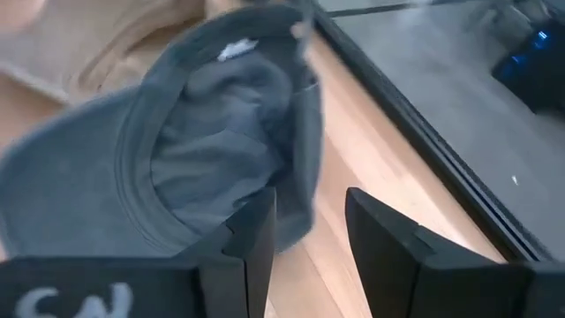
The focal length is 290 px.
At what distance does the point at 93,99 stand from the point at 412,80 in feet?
7.518

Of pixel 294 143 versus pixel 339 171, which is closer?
pixel 294 143

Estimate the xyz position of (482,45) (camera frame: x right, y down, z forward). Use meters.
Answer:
(1.965, -1.092, 2.767)

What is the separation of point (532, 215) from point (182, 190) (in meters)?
2.115

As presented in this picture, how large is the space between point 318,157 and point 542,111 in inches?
119.96

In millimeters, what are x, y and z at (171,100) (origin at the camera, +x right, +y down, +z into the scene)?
(-91, -48, 239)

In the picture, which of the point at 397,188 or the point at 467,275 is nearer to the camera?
the point at 467,275

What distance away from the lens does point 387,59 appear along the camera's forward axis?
2211mm

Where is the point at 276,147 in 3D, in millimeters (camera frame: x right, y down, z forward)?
(-4, -10, 263)

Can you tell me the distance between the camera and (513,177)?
5.919 feet

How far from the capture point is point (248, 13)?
0.804ft

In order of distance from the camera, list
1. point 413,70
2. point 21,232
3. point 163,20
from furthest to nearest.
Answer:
point 413,70 > point 163,20 > point 21,232

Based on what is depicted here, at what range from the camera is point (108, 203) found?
22.1 centimetres

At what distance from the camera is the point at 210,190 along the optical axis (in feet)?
0.828

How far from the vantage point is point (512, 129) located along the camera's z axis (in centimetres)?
211.3

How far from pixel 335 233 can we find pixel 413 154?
165 millimetres

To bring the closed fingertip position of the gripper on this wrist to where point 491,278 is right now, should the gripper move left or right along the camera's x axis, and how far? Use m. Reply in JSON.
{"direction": "right", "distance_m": 0.020}

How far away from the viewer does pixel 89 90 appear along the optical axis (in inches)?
10.65

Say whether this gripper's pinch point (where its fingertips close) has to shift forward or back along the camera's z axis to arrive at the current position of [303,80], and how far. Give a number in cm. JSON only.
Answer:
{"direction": "forward", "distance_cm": 10.8}

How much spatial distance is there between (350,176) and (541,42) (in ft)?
9.072

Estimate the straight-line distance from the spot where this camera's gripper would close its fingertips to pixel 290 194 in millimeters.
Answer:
136

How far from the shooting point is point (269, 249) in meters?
0.096

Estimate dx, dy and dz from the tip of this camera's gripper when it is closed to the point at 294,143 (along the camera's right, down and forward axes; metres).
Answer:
(0.001, -0.031, 0.144)

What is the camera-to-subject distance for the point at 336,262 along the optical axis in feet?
0.849

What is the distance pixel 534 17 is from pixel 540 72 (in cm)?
50.5

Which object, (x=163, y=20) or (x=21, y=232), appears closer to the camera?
(x=21, y=232)

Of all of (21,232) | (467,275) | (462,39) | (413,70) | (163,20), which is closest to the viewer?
(467,275)
